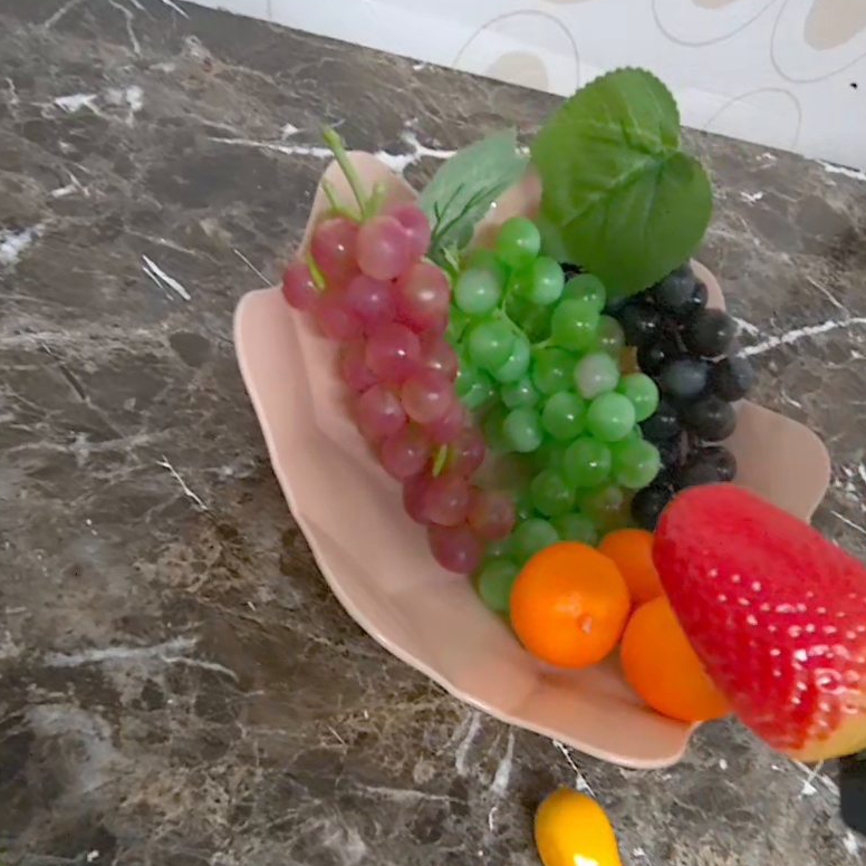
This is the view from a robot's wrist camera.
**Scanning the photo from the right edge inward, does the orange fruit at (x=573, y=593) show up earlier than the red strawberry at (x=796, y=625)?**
no

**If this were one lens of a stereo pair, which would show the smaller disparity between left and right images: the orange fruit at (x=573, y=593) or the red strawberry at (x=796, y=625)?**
the orange fruit

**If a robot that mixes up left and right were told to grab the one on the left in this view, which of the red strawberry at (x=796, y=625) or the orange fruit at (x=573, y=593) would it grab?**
the red strawberry

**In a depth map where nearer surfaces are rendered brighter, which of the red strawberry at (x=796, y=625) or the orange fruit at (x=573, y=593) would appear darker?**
the orange fruit

